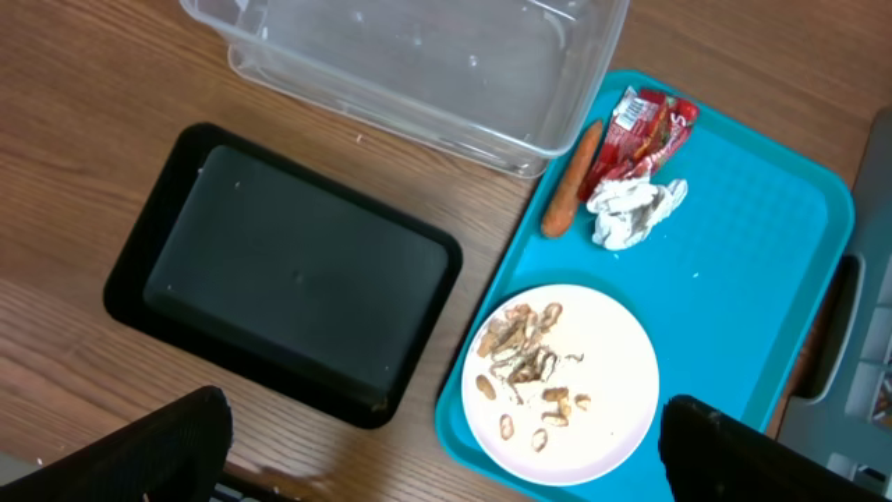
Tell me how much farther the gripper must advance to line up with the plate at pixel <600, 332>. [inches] ~11.2 inches
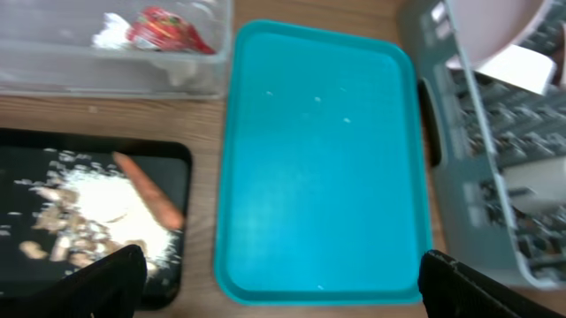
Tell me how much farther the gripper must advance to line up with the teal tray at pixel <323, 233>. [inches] ~9.4 inches
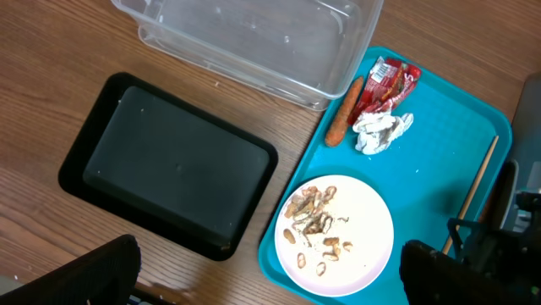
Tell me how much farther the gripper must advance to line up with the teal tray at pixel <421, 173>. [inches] ~12.7 inches
